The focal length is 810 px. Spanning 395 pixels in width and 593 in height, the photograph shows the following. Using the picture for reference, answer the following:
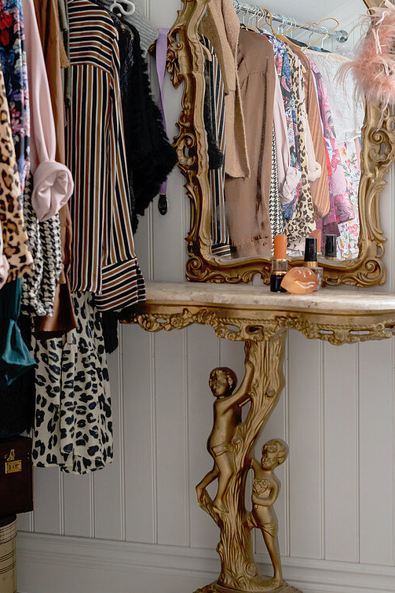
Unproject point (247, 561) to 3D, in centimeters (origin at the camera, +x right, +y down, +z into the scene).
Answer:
(14, 73, 230)

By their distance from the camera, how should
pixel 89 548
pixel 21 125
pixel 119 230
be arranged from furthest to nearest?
pixel 89 548, pixel 119 230, pixel 21 125

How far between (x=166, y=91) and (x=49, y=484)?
134 cm

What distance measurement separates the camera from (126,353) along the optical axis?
2633 millimetres

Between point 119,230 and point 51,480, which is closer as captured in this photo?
point 119,230

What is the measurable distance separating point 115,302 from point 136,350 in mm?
458

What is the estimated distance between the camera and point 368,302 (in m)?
1.99

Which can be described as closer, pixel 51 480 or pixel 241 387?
pixel 241 387

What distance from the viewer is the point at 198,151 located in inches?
97.7

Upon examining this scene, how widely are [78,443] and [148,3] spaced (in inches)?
53.8

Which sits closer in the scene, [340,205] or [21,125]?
[21,125]

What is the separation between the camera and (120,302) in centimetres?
219

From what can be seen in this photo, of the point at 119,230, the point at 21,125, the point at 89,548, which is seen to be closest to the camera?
the point at 21,125

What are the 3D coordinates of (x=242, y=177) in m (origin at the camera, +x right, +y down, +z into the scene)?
(0.14, -0.36, 2.44)

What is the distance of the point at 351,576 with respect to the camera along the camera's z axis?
242 cm

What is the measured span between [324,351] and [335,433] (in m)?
0.25

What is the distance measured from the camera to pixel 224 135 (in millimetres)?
2447

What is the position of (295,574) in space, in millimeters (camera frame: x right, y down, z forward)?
(295, 829, 2470)

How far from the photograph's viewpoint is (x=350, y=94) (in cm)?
230

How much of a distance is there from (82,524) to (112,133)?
1.30 meters

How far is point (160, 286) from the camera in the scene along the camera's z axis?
7.81 feet

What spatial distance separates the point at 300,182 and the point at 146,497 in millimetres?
1113

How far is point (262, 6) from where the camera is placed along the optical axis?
2.36 m
